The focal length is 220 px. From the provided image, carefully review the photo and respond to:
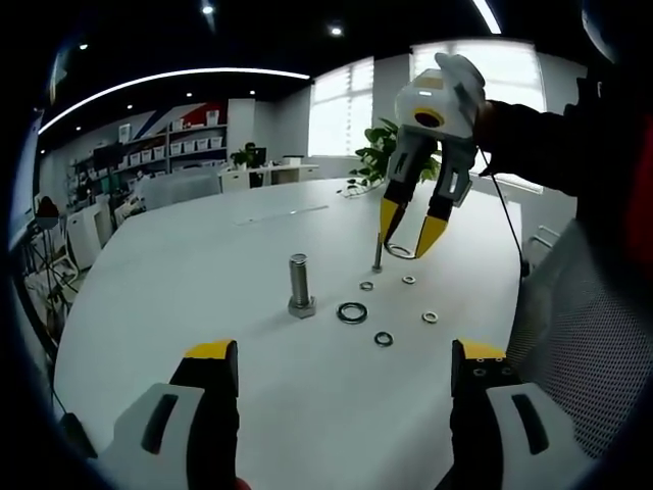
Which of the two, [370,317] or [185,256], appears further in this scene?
[185,256]

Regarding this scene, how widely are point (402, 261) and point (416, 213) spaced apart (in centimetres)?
35.0

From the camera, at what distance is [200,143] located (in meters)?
3.958

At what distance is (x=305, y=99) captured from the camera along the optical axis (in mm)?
3969

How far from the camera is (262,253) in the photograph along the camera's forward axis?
14.36 inches

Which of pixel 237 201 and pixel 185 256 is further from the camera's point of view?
pixel 237 201

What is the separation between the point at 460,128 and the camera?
5.52 inches

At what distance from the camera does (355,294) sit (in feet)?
0.879

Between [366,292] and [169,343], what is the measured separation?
246mm

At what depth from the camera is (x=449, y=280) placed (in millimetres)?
298

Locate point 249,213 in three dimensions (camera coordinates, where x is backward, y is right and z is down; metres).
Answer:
(-0.601, -0.259, -0.106)

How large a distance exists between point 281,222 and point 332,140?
3743mm

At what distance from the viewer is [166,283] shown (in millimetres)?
255

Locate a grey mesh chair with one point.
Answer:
(592, 348)

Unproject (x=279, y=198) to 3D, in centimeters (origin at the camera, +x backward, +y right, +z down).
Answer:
(-79.6, -22.2, -19.6)

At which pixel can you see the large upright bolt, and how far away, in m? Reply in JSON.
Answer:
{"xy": [298, 287], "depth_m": 0.215}

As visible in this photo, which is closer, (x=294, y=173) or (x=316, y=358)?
(x=316, y=358)

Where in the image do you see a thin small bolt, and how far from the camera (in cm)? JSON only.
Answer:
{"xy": [378, 254], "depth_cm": 31.1}

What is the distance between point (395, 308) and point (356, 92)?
3.884m

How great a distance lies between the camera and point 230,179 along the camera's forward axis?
8.160 ft
